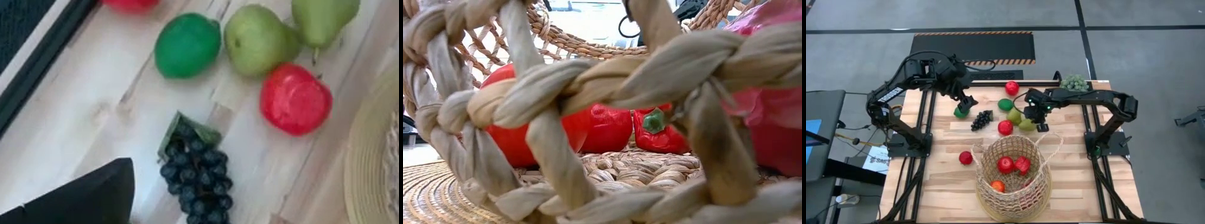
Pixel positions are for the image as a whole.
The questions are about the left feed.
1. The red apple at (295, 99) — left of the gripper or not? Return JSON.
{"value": false}
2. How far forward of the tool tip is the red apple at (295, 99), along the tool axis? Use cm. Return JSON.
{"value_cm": 29.0}
